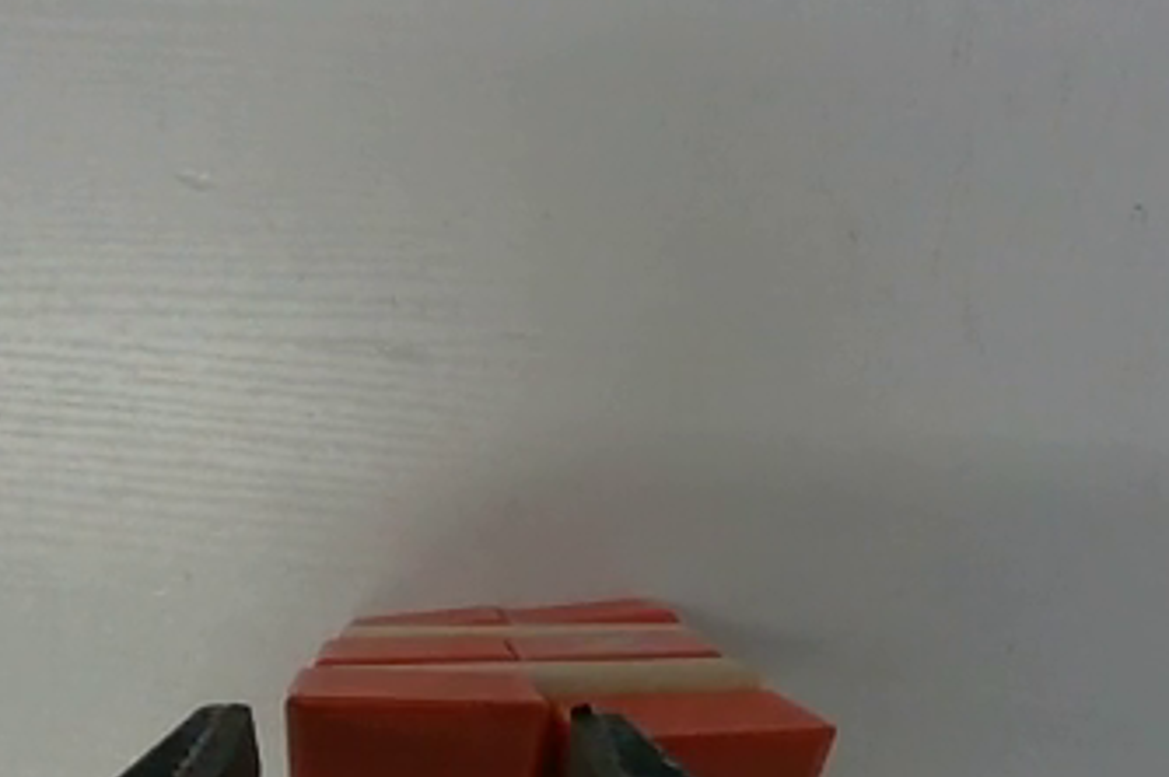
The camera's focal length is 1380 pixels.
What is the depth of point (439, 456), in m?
0.267
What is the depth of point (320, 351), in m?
0.266
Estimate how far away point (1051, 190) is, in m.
0.264
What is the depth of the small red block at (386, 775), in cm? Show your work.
Actual size ≈ 2.9 cm
Edges: (292, 775), (540, 775)
Size in pixels = 540 - 292 = 248 px
Distance from the camera = focal length · actual size / size in pixels = 1380 · 2.9 / 248 = 16.1 cm
